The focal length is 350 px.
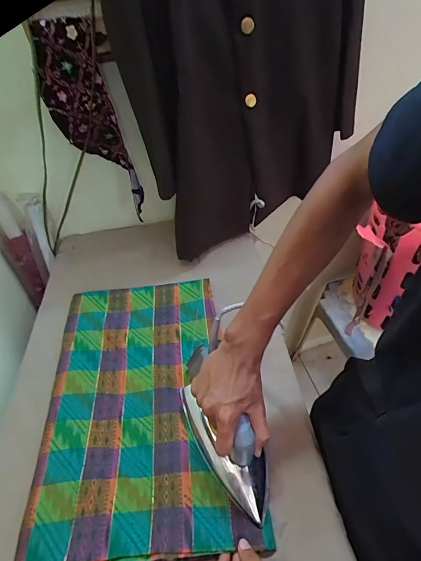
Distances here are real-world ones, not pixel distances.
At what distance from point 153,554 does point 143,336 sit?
0.318 metres

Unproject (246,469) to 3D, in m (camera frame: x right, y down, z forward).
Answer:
(0.046, 0.239, 0.439)

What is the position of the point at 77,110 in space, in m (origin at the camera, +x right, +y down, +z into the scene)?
(-0.223, -0.284, 0.578)

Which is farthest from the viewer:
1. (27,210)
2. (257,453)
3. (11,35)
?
(27,210)

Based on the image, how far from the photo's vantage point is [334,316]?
1092 mm

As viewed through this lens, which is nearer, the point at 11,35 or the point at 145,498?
the point at 145,498

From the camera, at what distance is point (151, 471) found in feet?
1.495

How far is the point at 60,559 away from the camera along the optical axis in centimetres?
38.0

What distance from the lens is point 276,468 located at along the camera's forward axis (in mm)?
463

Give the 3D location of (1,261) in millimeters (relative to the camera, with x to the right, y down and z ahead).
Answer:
(-464, -43, 769)

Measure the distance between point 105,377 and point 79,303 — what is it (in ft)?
0.561

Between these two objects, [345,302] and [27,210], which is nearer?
[27,210]

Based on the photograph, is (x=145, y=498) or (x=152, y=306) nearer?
(x=145, y=498)

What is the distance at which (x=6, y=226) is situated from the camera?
739 mm

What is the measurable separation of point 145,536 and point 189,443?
120mm

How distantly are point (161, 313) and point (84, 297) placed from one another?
0.505ft

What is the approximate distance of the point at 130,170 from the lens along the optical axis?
65.4 centimetres

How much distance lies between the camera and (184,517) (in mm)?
410

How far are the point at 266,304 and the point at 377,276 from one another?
0.625m

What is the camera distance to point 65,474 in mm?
445

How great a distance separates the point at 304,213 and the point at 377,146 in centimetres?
10.5

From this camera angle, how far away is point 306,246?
0.390 m

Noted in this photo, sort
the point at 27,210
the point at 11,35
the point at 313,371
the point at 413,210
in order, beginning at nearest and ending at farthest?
1. the point at 413,210
2. the point at 11,35
3. the point at 27,210
4. the point at 313,371
